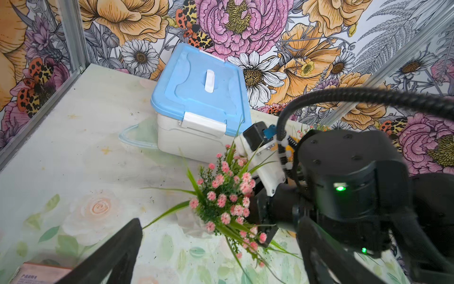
Tell me the horizontal and vertical moves to align the end effector with the blue lid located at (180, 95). Measure in centimetres. A rough figure will do. Write numbers in words.
Answer: Left: nine centimetres / up: one centimetre.
Gripper aimed at the white latch located at (197, 122), within 3.5 centimetres? Reply YES or NO.
Answer: NO.
How far does the hand need to go straight ahead to be even with the blue lid, in centimetres? A rough figure will do. Write numbers in words.
Answer: Thirty centimetres.
